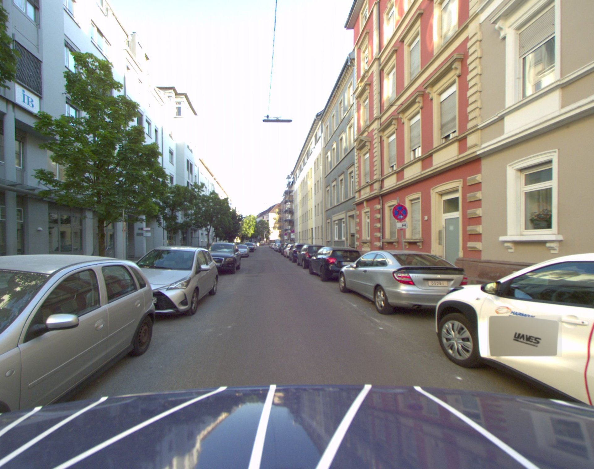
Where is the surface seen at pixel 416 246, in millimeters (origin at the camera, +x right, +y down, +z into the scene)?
(5252, 570, 13002)

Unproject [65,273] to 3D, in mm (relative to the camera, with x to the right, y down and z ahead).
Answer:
(-2677, 447, 3003)

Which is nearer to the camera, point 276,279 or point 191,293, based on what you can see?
point 191,293

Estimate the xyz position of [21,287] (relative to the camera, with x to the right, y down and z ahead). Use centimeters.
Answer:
(-256, 48, 237)

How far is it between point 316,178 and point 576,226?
2959cm

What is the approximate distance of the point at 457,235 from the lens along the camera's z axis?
10.7 meters

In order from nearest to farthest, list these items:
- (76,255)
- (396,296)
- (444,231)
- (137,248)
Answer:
(396,296) < (444,231) < (76,255) < (137,248)

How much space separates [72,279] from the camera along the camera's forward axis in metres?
2.78

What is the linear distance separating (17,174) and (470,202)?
56.1 feet

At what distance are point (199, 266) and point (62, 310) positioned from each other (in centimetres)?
462

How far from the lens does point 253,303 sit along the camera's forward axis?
7.76 m

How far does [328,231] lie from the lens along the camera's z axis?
30079mm

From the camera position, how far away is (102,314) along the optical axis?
3.00 meters

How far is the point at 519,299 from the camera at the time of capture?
295 cm

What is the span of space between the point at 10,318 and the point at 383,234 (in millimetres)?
16068

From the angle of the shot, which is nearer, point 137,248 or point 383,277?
point 383,277

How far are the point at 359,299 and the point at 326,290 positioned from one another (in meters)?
1.60

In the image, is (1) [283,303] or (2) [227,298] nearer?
(1) [283,303]

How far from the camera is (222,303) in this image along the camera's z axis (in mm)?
7910

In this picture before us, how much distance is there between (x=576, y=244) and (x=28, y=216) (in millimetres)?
17898

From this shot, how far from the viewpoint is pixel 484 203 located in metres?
9.18

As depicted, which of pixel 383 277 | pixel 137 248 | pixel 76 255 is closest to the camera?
pixel 383 277

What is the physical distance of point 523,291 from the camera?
297cm
